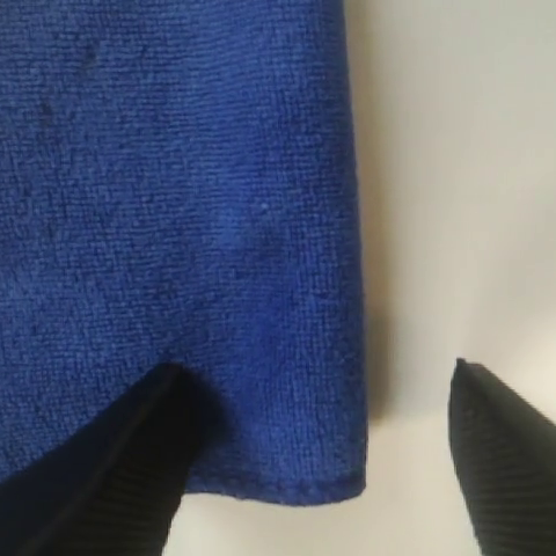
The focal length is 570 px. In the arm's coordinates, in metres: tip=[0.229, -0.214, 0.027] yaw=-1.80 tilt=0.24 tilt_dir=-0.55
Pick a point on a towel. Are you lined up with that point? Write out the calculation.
Towel: at (148, 180)
Where the gripper would land: (318, 404)
Gap right in the picture ≈ -0.034 m
Gap up in the picture ≈ 0.046 m
Picture right, in the arm's axes = (cos(yaw), sin(yaw)) = (cos(-1.80), sin(-1.80)) = (-0.227, -0.974)
Picture up, in the arm's axes = (-sin(yaw), cos(yaw)) = (0.974, -0.227)
Move = gap right × picture right + gap up × picture up = -0.034 × (-0.227, -0.974) + 0.046 × (0.974, -0.227) = (0.053, 0.023) m
New position = tip + move = (0.229, -0.214) + (0.053, 0.023) = (0.282, -0.191) m
Distance to move = √(0.053² + 0.023²) = 0.058 m
Lined up (within 0.02 m)? 0.058 ≥ 0.02, so no
